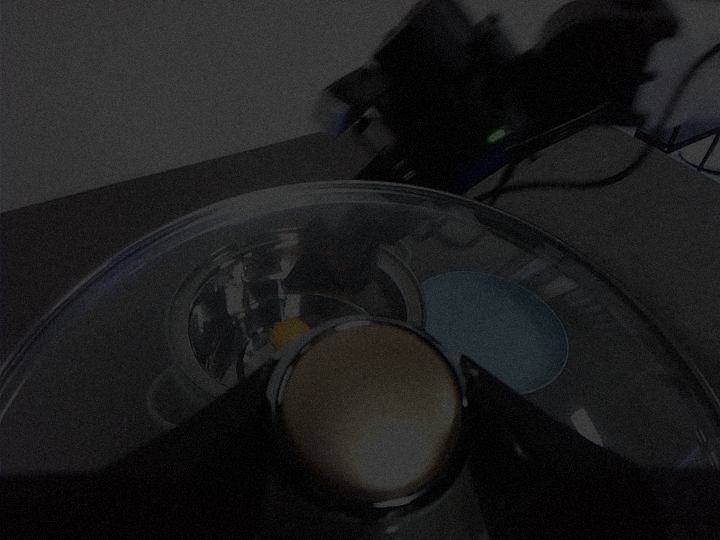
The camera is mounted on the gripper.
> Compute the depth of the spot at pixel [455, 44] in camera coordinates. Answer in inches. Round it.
About 12 inches.
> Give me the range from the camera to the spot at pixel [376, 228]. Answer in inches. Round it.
About 8 inches.
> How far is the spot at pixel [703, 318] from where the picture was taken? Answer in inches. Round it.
About 26 inches.
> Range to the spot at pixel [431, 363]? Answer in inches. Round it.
About 4 inches.
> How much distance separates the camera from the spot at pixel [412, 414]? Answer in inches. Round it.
About 4 inches.
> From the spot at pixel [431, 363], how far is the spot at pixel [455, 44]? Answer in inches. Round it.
About 10 inches.
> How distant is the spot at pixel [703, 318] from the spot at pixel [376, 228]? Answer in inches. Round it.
About 25 inches.
